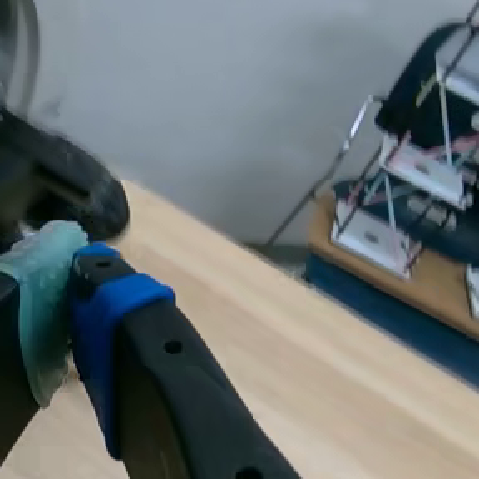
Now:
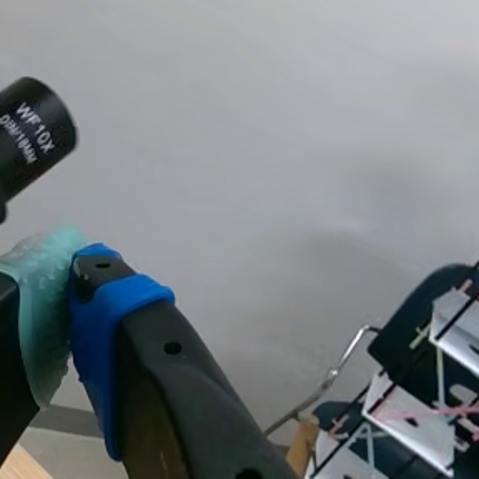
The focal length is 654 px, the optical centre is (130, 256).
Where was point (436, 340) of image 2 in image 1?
[443, 80]
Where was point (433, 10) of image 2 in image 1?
out of view
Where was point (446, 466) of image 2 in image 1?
[458, 198]
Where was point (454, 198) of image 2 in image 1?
out of view
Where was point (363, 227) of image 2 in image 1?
[358, 5]
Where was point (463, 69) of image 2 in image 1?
out of view
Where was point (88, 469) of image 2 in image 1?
hidden
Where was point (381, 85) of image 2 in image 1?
out of view
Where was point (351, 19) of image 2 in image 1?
out of view
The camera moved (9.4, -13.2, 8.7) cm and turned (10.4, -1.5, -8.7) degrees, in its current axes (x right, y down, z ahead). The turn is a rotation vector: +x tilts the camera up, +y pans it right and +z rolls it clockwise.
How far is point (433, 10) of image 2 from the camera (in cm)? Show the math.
In image 1: out of view, so can't triangulate
Depth ≈ 103.0 cm
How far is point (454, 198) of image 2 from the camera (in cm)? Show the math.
In image 1: out of view, so can't triangulate
Depth ≈ 124.9 cm
